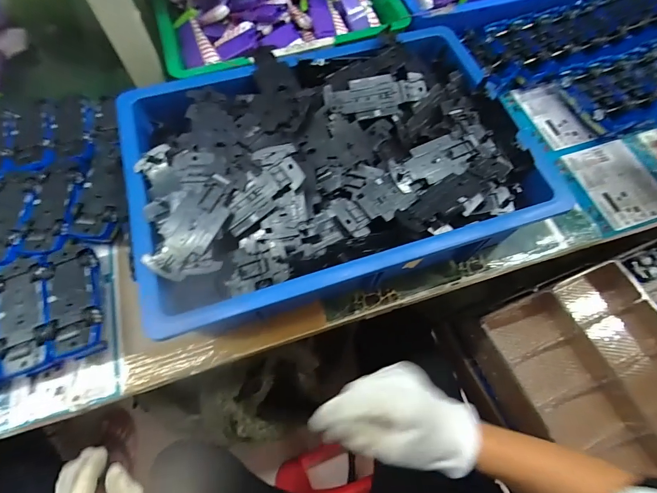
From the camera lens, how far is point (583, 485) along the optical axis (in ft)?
1.063

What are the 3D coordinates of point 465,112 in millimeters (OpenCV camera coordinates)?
(170, -167, 438)

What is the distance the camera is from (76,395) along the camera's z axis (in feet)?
1.269

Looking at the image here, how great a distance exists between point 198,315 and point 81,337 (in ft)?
0.499

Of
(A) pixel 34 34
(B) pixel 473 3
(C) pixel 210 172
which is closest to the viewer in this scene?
(C) pixel 210 172

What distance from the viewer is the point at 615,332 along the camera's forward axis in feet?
2.128

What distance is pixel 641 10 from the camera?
633 mm

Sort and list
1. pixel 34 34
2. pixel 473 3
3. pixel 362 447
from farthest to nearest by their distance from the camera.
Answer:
1. pixel 34 34
2. pixel 473 3
3. pixel 362 447

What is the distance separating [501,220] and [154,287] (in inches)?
13.94

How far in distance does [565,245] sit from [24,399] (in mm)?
684

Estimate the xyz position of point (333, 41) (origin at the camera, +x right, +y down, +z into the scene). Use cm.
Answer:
(0.7, -30.3, 52.0)

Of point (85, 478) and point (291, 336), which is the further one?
point (291, 336)

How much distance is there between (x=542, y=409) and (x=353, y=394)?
45.8 cm

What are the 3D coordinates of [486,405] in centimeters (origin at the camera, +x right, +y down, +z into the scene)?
(29.1, 29.3, 64.9)

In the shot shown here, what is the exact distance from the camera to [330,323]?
428 millimetres

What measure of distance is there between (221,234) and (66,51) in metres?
1.006

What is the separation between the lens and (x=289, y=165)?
1.180ft

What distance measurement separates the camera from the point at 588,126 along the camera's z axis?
0.552 m

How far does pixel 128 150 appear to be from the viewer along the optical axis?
0.388 m

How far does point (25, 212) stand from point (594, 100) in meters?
0.814

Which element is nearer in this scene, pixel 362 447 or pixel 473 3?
pixel 362 447

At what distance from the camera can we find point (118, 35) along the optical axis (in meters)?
0.444

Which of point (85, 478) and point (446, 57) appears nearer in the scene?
point (85, 478)
